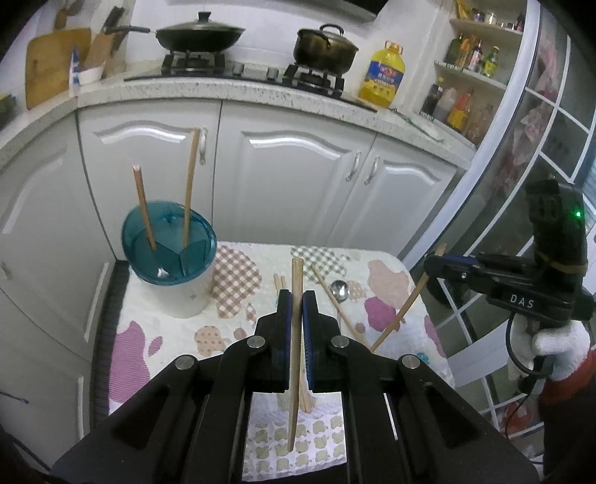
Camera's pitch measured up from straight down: 47 deg
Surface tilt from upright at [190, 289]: 6 deg
